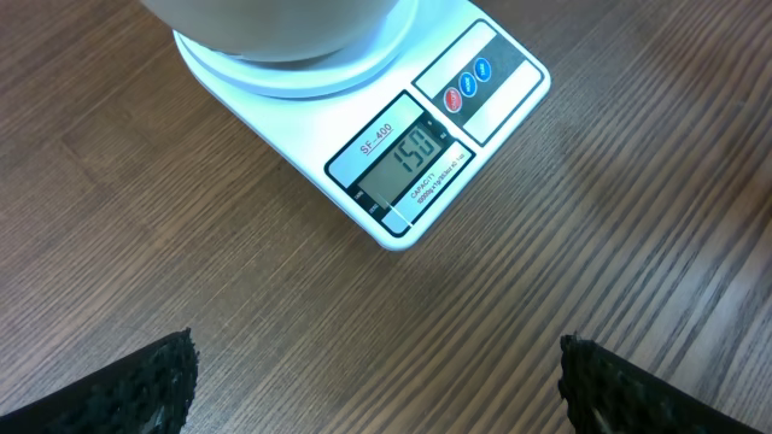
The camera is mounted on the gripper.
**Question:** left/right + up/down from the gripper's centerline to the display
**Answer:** Right 14 mm; up 9 mm.

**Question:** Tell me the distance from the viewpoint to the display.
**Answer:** 215 mm.

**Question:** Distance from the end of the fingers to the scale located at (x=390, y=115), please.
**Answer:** 152 mm.

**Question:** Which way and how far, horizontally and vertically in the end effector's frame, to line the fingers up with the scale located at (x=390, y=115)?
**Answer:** Right 2 mm; up 28 mm.

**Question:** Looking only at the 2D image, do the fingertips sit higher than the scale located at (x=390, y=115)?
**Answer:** No.

